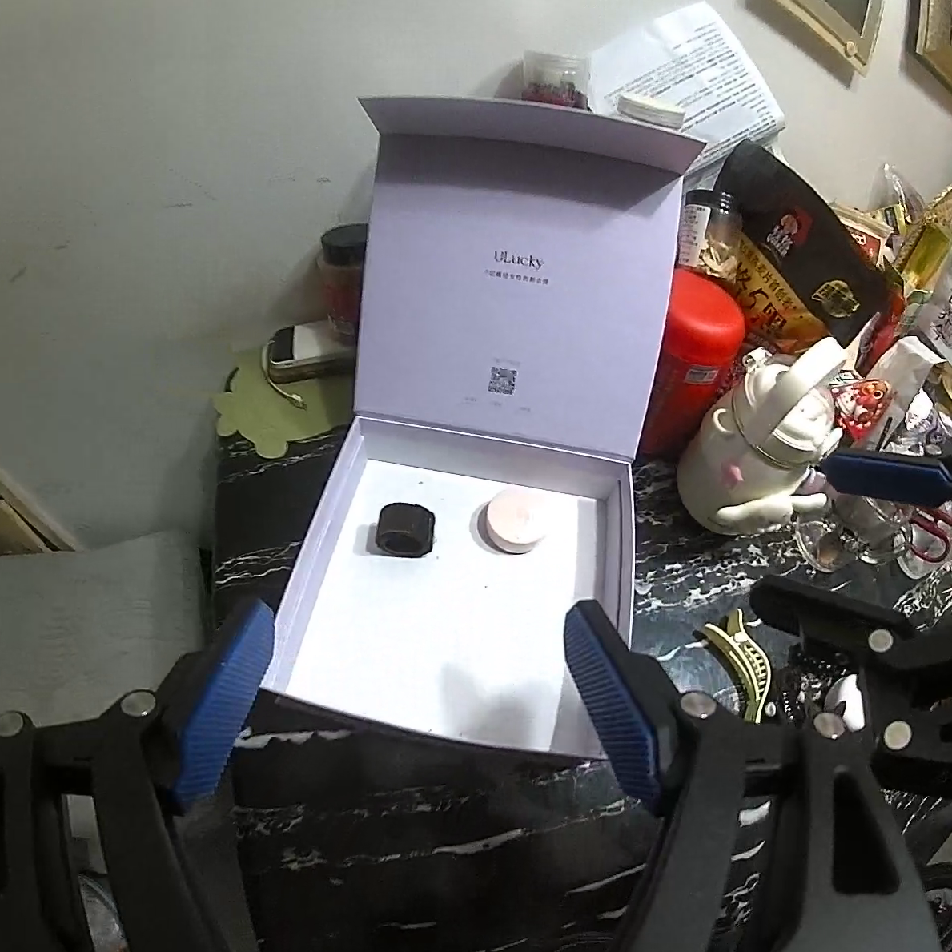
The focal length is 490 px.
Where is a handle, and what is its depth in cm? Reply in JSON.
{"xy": [786, 395], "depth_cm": 24.4}
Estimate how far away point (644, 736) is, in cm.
6.7
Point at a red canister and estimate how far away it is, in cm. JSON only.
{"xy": [701, 358], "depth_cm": 33.2}
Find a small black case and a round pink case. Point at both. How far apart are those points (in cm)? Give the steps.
Small black case: at (405, 528), depth ≈ 35.4 cm
Round pink case: at (511, 522), depth ≈ 37.5 cm
Gap across the image ≈ 8.1 cm
Depth gap = 37.5 - 35.4 = 2.1 cm
Total distance = √(gap across the image² + depth gap²) = √(8.1² + 2.1²) = 8.4 cm
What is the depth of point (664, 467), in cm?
43.2
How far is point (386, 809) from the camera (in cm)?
27.2
